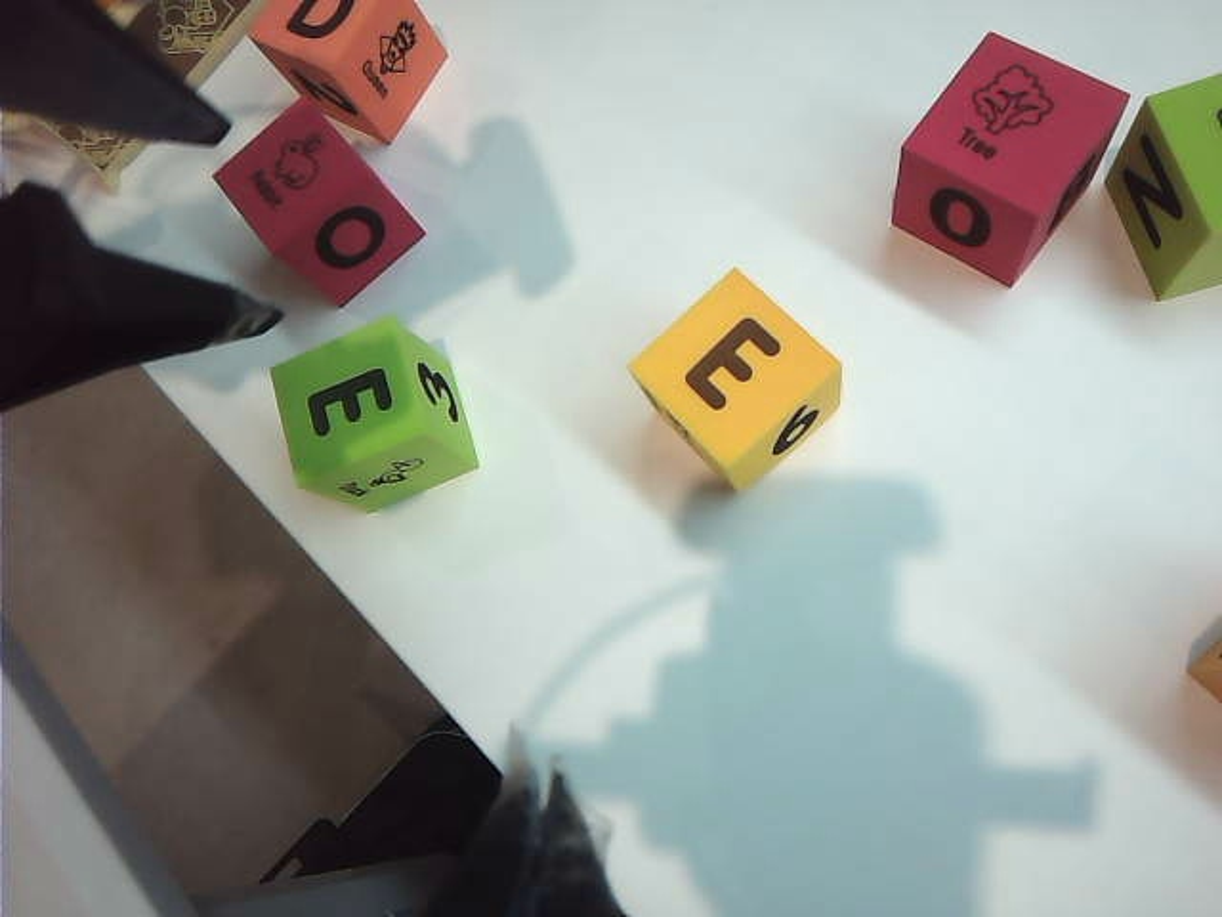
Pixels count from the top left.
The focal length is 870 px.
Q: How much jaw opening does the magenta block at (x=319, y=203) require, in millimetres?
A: 50mm
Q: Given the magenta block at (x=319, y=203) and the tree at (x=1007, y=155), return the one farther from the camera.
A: The magenta block
